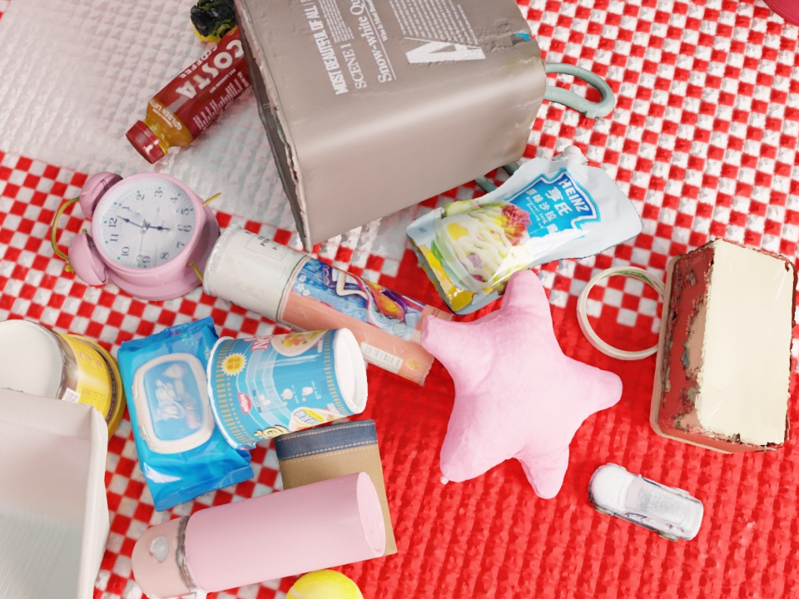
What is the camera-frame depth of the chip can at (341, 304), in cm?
67.9
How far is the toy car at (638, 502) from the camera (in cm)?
63.1
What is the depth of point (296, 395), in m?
0.583
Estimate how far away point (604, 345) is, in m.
0.681
